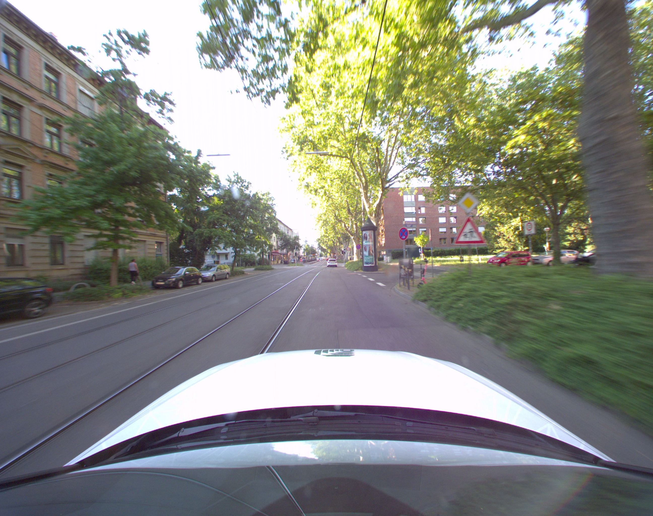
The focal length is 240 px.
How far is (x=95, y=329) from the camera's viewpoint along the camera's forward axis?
5.85 metres

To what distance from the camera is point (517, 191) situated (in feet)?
62.8

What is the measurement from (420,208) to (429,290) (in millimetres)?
68307

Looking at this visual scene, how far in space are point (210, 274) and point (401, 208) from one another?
2324 inches

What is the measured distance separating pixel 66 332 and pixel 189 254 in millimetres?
26990

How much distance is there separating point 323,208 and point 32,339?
89.9 ft

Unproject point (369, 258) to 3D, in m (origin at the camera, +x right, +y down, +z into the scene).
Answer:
(3.82, 0.22, 23.95)

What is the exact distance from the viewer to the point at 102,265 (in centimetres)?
1666

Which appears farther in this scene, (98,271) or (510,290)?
(98,271)

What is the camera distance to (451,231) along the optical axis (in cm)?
6961

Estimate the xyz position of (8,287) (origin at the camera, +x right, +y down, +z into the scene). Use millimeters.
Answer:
(-10540, 983, 7988)

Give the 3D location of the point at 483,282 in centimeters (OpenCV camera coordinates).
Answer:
(332, 56, 533)

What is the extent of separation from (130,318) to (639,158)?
1136 centimetres

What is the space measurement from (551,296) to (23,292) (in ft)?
46.4

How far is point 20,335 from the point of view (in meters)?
5.74

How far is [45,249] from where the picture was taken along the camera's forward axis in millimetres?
14407

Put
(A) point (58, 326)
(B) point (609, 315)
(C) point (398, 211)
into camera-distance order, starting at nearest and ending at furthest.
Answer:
1. (B) point (609, 315)
2. (A) point (58, 326)
3. (C) point (398, 211)

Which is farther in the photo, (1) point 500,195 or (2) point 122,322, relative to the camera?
(1) point 500,195

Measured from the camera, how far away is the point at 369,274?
67.3ft

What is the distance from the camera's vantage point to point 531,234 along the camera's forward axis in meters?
16.1

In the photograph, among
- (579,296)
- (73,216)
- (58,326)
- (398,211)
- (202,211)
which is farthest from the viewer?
(398,211)

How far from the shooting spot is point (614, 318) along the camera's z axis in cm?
274

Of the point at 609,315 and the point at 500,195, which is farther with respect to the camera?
the point at 500,195
